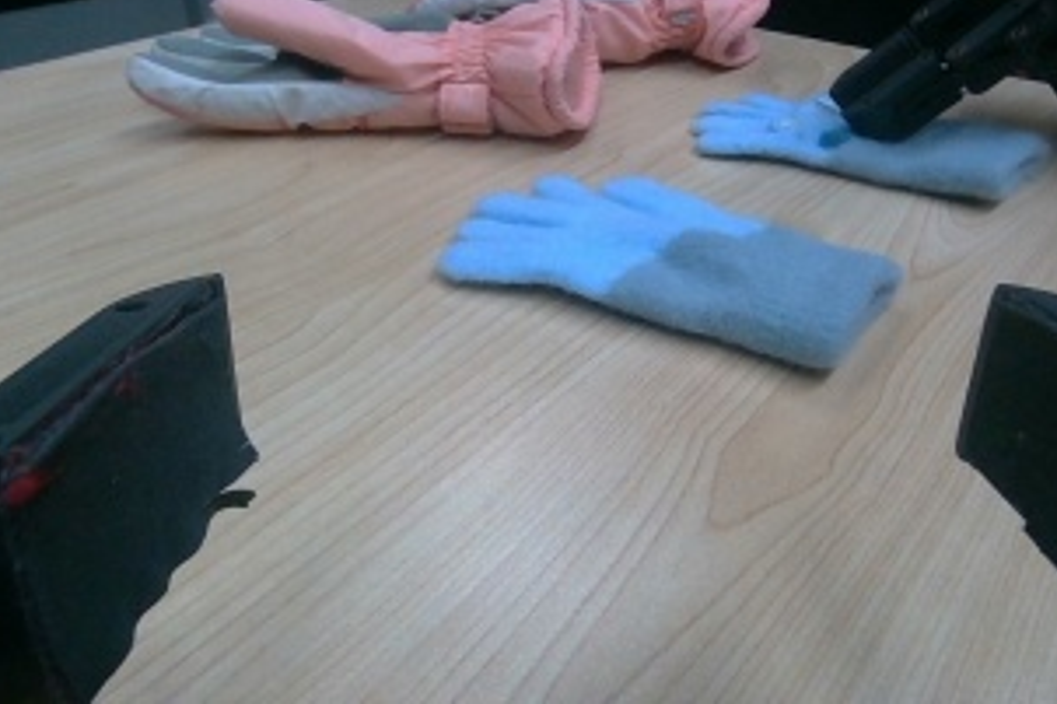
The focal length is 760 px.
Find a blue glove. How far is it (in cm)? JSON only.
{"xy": [964, 159], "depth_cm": 29.5}
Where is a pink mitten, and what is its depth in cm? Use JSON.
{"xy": [680, 5], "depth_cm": 40.4}
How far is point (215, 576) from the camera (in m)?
0.152
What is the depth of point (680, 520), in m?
0.164
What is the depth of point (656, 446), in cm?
18.3
